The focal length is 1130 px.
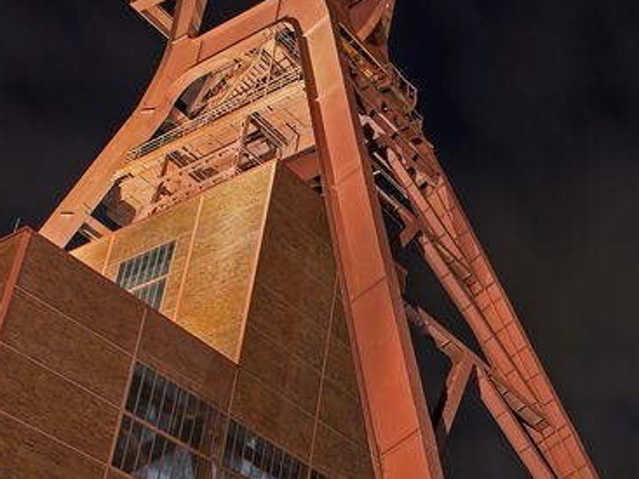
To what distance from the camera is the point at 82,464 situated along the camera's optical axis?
83.4ft

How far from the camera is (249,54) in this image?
135ft

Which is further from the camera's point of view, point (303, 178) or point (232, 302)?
point (303, 178)

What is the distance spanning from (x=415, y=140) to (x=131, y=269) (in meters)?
9.96

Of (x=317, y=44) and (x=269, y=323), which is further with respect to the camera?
(x=269, y=323)

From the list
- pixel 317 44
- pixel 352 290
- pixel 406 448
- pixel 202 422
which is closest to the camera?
pixel 406 448

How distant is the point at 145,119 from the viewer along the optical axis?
3439 centimetres

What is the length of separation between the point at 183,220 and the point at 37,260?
928 cm

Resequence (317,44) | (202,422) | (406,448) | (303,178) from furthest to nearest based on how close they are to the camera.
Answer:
1. (303,178)
2. (202,422)
3. (317,44)
4. (406,448)

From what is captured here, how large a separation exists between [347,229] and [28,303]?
9.96m

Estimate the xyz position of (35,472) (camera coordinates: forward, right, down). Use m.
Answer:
(24.42, -6.03, 5.01)

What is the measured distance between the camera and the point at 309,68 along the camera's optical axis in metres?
23.0

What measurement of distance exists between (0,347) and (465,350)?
40.0 ft

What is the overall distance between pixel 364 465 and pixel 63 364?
35.5 ft

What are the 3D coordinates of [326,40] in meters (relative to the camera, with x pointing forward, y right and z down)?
(23.68, 0.19, -4.03)

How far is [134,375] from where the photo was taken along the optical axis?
27.7 m

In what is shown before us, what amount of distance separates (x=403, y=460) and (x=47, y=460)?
39.4 feet

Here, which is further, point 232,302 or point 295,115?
point 295,115

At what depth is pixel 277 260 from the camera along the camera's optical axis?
109ft

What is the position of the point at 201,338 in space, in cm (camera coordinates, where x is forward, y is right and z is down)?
(3150, -324, 277)

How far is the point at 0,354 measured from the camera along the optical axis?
2504 centimetres

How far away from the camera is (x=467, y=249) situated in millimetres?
33544

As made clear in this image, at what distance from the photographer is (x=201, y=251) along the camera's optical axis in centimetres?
3428
